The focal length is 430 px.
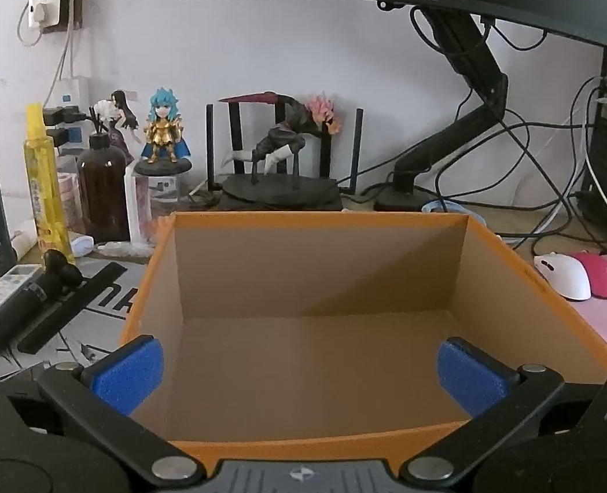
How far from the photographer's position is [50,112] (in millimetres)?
704

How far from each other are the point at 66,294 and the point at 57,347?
0.300 feet

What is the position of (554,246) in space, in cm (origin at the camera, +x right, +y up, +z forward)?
(40.7, -0.2, 62.1)

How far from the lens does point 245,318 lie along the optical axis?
425mm

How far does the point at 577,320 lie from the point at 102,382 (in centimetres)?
27.8

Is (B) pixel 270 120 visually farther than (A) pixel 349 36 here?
Yes

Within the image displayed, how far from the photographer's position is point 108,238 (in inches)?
21.51

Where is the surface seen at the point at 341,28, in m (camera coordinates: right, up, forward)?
(0.063, 0.369, 0.667)

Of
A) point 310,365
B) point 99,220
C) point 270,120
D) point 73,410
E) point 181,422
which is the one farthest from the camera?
point 270,120

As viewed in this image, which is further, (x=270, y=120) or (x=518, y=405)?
(x=270, y=120)

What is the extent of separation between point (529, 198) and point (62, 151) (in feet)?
3.06

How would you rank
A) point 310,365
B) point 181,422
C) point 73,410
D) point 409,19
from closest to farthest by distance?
point 73,410, point 181,422, point 310,365, point 409,19

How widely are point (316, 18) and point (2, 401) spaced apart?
28.75 inches

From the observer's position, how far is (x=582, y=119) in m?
0.68

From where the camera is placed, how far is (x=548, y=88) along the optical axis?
67.3 centimetres

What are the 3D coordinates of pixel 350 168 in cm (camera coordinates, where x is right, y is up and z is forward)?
(8.6, 14.1, 77.3)

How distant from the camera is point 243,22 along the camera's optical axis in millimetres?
672

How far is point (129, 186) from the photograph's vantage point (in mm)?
517

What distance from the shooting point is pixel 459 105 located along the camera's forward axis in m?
0.71

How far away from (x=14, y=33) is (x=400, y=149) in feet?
2.74

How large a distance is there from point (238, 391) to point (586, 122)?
2.525 feet

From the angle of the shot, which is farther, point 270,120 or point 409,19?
point 270,120

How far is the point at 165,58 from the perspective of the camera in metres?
0.71
